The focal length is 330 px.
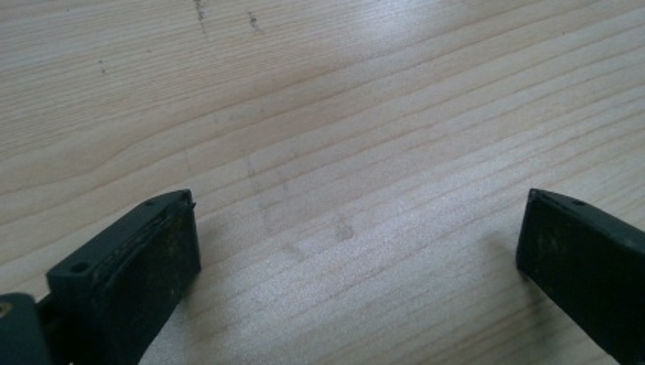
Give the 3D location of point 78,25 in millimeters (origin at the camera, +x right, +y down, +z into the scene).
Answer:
(-106, -68, 142)

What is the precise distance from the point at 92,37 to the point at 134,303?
129mm

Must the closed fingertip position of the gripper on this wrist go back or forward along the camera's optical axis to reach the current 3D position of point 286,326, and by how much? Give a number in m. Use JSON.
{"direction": "back", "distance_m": 0.025}

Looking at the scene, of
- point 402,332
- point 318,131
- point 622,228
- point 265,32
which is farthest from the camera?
point 265,32

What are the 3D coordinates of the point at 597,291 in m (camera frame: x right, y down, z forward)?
(0.054, 0.021, 0.064)

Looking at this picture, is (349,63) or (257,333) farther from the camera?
(349,63)

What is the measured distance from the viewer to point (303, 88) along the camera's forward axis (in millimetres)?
125

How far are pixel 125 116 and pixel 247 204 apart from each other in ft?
0.20

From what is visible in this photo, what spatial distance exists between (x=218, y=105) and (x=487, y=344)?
4.48 inches

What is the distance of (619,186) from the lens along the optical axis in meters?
0.10

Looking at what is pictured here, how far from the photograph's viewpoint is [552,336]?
86mm

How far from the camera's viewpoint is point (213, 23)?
5.57 inches

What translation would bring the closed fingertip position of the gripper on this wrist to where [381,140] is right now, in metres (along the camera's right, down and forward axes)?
(0.011, -0.022, 0.001)

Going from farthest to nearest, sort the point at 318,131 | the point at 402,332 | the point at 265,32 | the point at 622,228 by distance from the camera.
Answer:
the point at 265,32, the point at 318,131, the point at 402,332, the point at 622,228

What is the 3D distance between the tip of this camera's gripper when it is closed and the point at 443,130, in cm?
4.2

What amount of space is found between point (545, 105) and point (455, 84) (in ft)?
0.11

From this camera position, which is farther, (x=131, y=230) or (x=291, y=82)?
(x=291, y=82)

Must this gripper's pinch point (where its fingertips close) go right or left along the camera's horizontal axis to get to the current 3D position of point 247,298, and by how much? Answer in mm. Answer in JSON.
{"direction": "left", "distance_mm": 31}

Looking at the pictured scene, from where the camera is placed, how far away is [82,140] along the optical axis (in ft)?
0.38

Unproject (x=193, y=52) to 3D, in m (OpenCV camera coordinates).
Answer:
(-0.052, -0.053, 0.134)

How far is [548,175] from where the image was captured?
0.11m

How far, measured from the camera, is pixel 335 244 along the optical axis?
9.8cm

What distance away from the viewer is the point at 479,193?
105mm

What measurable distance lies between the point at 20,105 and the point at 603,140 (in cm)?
21.1

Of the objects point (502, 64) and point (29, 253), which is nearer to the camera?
point (29, 253)

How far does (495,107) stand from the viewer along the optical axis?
0.12 m
